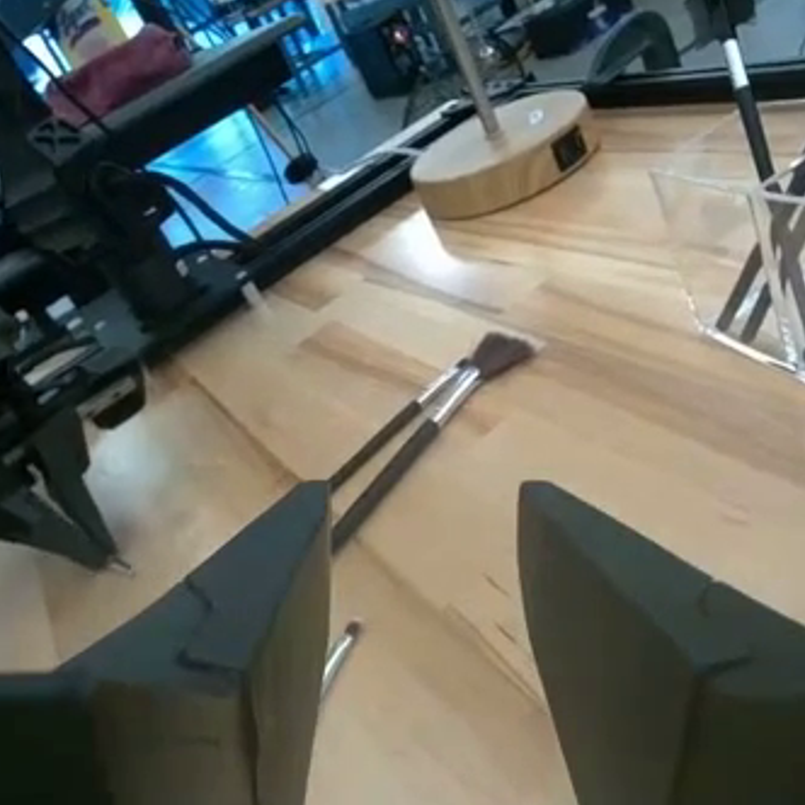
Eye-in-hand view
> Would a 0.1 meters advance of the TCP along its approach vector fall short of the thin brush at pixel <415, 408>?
yep
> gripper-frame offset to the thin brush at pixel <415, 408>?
right: 0.018 meters / down: 0.095 meters / forward: 0.264 meters
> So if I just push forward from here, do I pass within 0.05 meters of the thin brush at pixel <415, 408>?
nope
